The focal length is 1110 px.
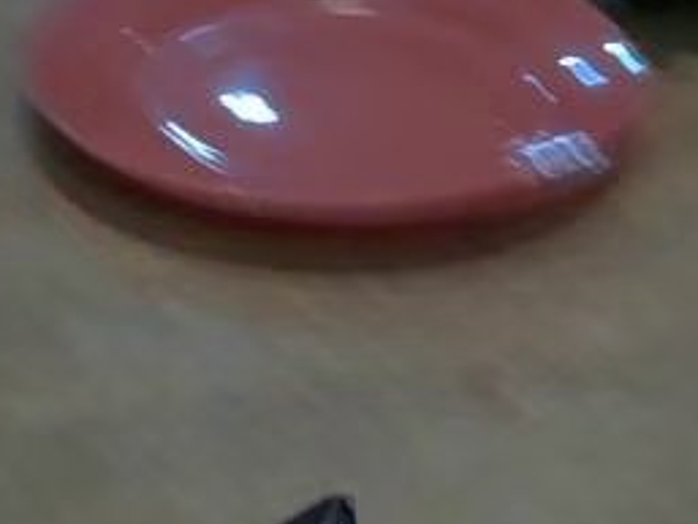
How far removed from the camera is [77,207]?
0.342 m

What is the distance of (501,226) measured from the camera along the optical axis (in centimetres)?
33.7

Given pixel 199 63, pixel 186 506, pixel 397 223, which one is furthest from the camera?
pixel 199 63

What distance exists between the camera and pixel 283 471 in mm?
250

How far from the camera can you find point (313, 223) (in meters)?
0.324

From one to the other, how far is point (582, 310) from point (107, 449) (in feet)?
0.427

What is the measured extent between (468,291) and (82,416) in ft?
0.355

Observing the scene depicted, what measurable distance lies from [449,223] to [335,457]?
10.1 cm

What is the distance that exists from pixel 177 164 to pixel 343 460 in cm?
13.0

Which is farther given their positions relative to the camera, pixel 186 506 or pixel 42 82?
pixel 42 82

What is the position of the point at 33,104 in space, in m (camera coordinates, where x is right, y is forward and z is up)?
(-0.097, 0.370, 0.048)

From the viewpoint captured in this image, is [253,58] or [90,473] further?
[253,58]

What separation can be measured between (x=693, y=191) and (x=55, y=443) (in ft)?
0.696

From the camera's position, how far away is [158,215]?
340 mm

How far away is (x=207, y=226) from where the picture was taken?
13.18 inches

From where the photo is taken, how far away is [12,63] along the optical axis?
427mm

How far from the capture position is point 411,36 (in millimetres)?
443

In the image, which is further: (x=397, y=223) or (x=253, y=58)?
(x=253, y=58)

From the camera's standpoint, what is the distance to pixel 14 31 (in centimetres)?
45.0

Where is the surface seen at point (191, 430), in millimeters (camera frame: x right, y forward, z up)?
(-36, 261, -39)

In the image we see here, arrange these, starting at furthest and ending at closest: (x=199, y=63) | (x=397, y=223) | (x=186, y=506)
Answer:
(x=199, y=63), (x=397, y=223), (x=186, y=506)

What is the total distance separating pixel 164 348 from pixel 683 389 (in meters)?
0.131

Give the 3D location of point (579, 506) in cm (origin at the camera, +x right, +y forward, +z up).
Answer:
(5.1, 24.1, -5.4)
